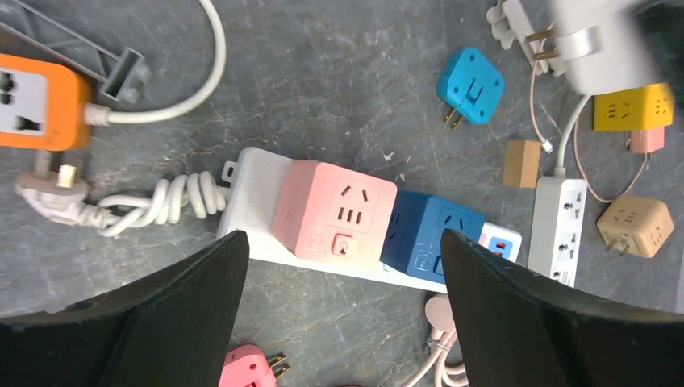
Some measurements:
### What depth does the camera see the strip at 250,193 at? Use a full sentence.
From the lens, the strip at 250,193 is about 0.248m away.

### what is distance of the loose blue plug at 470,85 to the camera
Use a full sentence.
The depth of the loose blue plug at 470,85 is 0.336m.

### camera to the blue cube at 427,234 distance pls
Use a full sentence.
In this image, the depth of the blue cube at 427,234 is roughly 0.243m.

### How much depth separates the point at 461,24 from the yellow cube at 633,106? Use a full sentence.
The extra depth of the yellow cube at 633,106 over the point at 461,24 is 0.062m.

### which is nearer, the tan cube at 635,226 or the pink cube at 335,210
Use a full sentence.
Depth-wise, of the tan cube at 635,226 and the pink cube at 335,210, the nearer is the pink cube.

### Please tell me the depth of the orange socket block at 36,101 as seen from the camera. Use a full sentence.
From the viewpoint of this photo, the orange socket block at 36,101 is 0.190m away.

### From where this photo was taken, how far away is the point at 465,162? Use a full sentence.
Measured from the camera, the point at 465,162 is 0.365m away.

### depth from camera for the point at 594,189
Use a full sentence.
Relative to the camera, the point at 594,189 sits at a depth of 0.466m.

